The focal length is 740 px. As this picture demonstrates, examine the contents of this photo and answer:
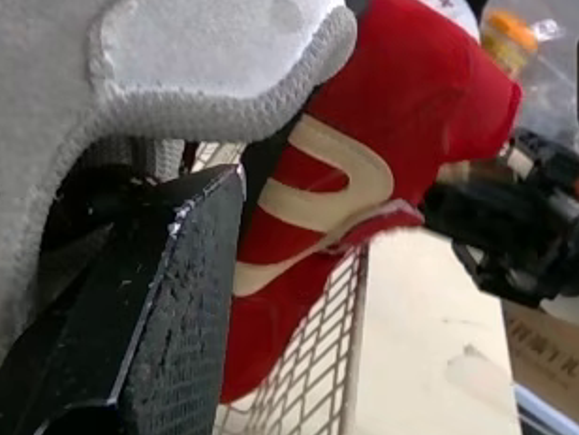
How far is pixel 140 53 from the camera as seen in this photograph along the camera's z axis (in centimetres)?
7.9

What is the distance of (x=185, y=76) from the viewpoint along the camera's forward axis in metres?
0.08

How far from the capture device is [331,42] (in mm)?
93

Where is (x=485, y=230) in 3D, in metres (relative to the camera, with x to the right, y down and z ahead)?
(0.077, 0.005, 0.285)

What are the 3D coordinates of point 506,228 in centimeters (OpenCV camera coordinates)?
(8.5, 0.4, 28.4)

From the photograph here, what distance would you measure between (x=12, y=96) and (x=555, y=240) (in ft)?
0.81

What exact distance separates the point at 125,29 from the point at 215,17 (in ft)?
0.03

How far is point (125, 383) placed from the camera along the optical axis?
6.7cm

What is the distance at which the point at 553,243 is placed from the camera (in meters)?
0.28

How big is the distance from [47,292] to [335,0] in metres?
0.05

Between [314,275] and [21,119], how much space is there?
13.3 cm

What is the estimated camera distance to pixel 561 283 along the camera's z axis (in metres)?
0.29

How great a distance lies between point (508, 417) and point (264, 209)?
1.188ft

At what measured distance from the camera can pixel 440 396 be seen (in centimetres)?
46.0

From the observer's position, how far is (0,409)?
69 mm

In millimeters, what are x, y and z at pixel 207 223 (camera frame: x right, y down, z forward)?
(-10, 0, 94)

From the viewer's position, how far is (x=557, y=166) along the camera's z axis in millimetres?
288
